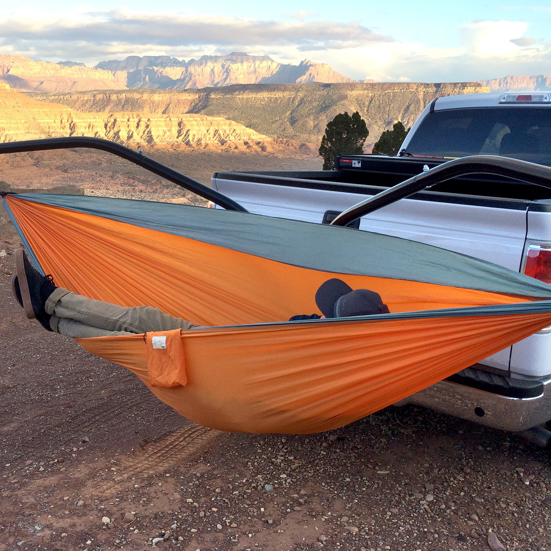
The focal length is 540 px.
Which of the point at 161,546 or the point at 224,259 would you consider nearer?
the point at 161,546

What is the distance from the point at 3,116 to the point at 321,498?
49.8 meters

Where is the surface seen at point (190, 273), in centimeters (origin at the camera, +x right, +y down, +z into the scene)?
(-50, -1, 318)

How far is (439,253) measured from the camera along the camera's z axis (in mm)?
2291

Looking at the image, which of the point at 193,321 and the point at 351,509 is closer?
the point at 351,509

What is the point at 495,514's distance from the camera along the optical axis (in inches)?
96.6

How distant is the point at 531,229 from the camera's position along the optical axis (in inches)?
84.1

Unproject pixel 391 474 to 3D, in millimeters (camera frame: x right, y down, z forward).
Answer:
(583, 1000, 2719)

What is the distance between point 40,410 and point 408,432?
2.25 meters

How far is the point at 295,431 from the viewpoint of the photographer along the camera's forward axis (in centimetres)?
233

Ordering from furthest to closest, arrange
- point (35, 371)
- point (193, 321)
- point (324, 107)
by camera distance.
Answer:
1. point (324, 107)
2. point (35, 371)
3. point (193, 321)

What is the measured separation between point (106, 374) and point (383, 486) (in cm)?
223

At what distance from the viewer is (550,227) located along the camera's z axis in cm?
209

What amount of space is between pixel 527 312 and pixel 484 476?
4.24 ft

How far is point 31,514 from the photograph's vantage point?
232cm

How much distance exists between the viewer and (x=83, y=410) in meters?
3.37

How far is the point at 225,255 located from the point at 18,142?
1.29m

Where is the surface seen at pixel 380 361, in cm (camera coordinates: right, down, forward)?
(39, 32, 200)

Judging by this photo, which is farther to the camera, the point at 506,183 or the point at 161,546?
the point at 506,183

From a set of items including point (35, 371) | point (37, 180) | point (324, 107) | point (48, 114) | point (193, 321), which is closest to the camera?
point (193, 321)

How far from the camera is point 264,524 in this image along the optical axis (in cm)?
235

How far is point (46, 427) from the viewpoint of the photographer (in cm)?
315

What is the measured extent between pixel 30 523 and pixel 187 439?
3.13ft
